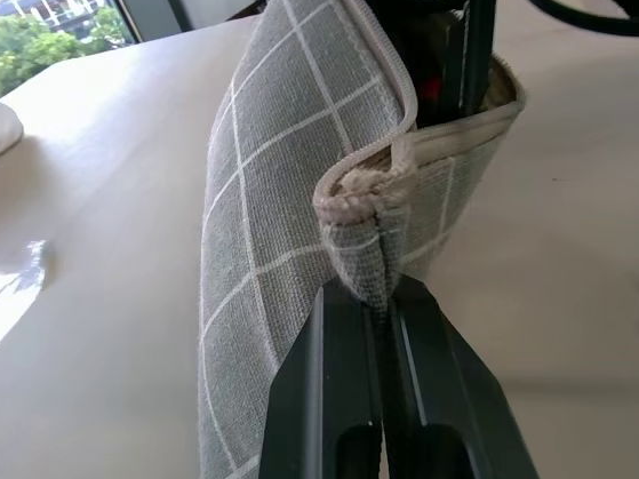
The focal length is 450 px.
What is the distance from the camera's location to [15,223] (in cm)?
33.8

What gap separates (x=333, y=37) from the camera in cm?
12.7

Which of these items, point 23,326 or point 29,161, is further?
point 29,161

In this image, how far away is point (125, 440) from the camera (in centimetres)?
16.0

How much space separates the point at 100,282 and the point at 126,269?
1.5 cm

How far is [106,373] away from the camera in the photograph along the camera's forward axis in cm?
19.0

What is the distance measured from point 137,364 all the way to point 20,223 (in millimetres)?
216

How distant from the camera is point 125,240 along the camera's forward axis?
27.1 cm

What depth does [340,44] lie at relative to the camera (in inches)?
4.94

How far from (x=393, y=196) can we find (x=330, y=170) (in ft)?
0.04

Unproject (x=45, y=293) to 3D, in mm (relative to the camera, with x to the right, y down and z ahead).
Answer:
(-152, 30, 252)

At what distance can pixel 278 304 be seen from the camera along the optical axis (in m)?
0.11

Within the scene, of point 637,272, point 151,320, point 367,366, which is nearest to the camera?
point 367,366

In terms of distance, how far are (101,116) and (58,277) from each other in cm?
27.9

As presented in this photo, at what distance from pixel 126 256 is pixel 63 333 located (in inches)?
2.13

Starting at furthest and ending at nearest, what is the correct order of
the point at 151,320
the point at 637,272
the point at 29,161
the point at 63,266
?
the point at 29,161 → the point at 63,266 → the point at 151,320 → the point at 637,272

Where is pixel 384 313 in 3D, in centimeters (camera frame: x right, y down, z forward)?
(1.1, 1.3, 7.6)

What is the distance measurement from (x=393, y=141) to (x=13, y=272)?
283mm

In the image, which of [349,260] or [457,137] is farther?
[457,137]

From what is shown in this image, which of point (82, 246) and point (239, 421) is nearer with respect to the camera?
point (239, 421)

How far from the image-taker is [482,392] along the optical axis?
2.51 inches

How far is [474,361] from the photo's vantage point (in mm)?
67

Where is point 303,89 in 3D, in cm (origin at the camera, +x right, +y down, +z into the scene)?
(-0.5, -4.2, 13.0)
